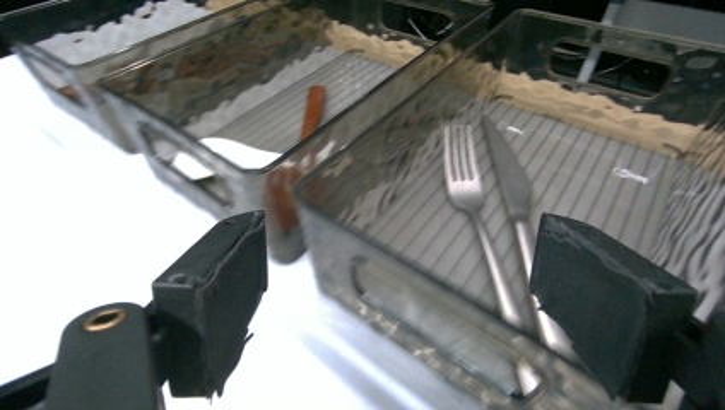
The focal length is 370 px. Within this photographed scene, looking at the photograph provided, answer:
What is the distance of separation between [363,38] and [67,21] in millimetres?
285

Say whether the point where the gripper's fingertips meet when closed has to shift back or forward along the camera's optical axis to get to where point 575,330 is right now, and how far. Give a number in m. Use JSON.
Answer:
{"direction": "back", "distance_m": 0.031}

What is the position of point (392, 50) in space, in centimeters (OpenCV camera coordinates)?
(3.1, -16.0, 38.5)

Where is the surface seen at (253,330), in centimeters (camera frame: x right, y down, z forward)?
(-5.7, 6.7, 19.7)

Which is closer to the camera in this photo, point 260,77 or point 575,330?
point 575,330

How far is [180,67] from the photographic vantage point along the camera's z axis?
29.4 cm

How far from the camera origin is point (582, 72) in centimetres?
142.9

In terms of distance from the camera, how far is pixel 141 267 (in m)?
0.23

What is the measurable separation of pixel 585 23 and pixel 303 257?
264 millimetres

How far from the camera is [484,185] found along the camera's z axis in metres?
0.26

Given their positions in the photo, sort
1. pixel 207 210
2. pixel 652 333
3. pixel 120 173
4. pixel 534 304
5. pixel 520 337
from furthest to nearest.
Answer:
pixel 120 173
pixel 207 210
pixel 534 304
pixel 520 337
pixel 652 333

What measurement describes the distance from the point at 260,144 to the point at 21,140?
8.51 inches

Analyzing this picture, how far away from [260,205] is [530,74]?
25.7cm

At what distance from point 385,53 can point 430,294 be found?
32.1cm

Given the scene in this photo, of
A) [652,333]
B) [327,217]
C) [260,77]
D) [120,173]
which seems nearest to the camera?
[652,333]

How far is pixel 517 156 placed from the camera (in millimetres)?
284

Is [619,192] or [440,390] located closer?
[440,390]

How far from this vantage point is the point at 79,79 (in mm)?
253

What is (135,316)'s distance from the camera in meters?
0.06

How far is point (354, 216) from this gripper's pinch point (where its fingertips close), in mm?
108

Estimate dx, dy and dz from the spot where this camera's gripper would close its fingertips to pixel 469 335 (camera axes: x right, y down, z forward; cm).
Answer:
(2.9, 4.0, 2.0)

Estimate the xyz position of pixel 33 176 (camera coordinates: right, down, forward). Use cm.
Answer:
(-25.8, -2.2, 28.9)

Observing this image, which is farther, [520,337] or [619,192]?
[619,192]

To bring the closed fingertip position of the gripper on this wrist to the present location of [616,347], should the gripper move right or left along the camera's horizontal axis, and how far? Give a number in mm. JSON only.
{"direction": "right", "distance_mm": 39}

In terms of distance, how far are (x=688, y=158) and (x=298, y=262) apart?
0.917ft

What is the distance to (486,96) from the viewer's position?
319 mm

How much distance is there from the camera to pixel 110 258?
9.14 inches
